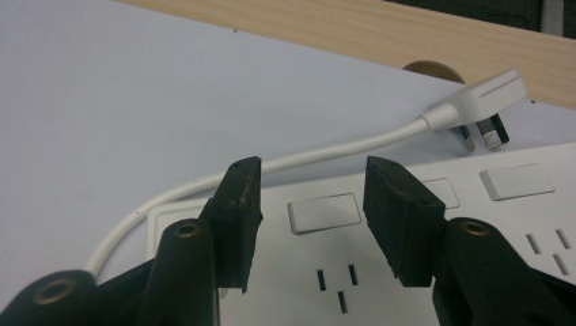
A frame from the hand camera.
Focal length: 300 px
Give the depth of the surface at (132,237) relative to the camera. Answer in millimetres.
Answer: 149
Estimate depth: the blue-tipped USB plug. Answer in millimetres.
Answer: No blue-tipped USB plug visible.
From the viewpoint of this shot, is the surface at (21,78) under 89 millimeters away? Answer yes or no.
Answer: No.
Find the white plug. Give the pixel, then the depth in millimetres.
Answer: (480,102), 139 millimeters
